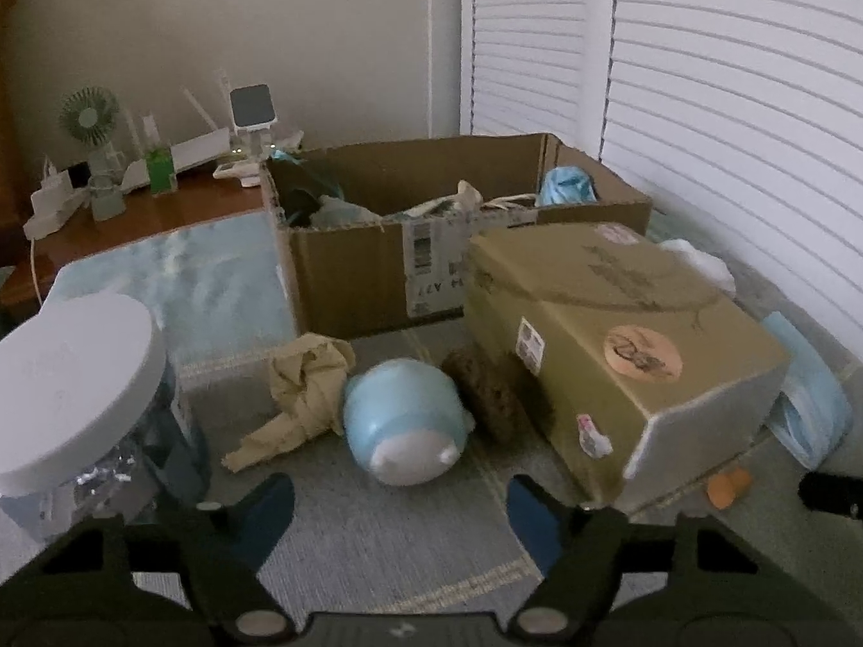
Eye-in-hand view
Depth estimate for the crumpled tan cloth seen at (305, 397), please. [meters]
About 0.20 m

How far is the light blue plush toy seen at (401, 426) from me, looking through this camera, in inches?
About 6 in

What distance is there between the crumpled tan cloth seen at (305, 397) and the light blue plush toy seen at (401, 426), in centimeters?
About 5 cm

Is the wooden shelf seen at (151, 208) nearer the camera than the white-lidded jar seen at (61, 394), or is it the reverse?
The white-lidded jar

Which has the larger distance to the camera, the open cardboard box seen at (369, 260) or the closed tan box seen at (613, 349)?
The open cardboard box

